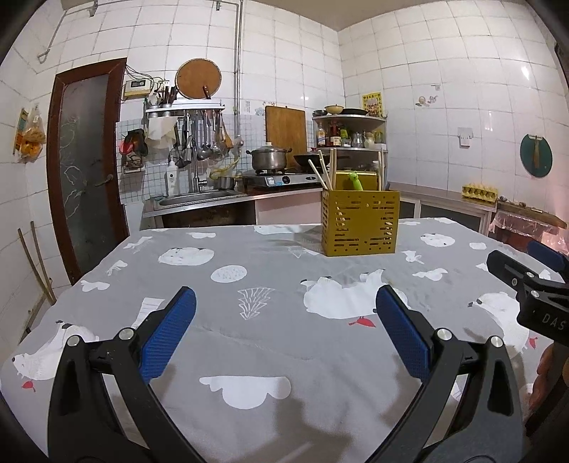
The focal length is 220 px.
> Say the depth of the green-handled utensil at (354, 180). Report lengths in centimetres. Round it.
About 45cm
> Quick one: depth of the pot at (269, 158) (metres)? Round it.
About 1.42m
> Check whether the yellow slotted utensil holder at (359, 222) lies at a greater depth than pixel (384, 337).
Yep
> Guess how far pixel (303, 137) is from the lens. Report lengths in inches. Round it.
About 78in
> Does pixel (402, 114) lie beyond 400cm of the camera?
Nope
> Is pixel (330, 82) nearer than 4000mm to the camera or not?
Yep
